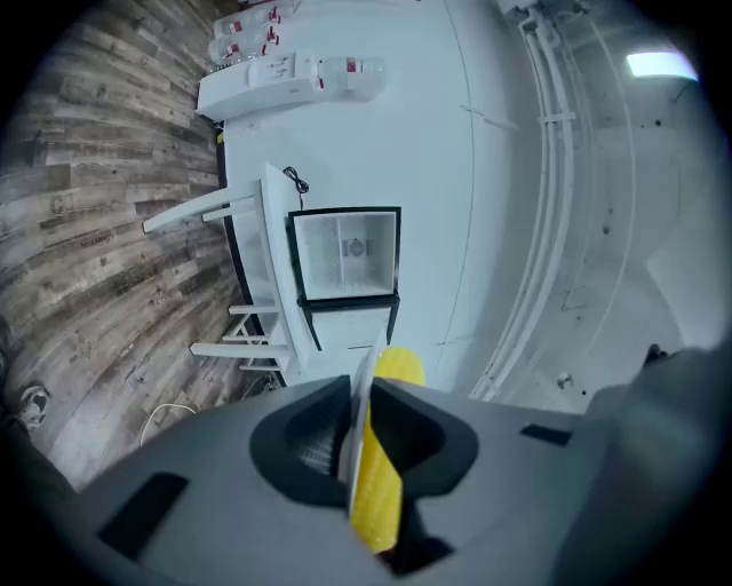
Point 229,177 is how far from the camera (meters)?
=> roughly 1.001 m
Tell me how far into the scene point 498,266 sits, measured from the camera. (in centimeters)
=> roughly 162.9 cm
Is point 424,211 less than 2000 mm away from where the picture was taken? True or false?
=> true
